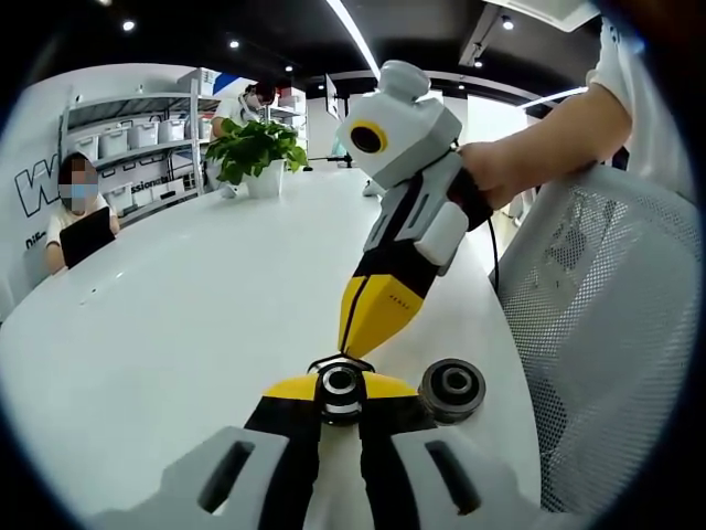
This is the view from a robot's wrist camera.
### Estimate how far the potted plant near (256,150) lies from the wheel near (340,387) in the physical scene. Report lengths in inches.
29.4

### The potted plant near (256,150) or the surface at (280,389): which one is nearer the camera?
surface at (280,389)

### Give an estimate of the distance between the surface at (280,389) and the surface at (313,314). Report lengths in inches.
4.7

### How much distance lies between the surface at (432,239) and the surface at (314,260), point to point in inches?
8.4

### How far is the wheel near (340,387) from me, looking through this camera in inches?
4.9

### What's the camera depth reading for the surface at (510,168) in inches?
5.7

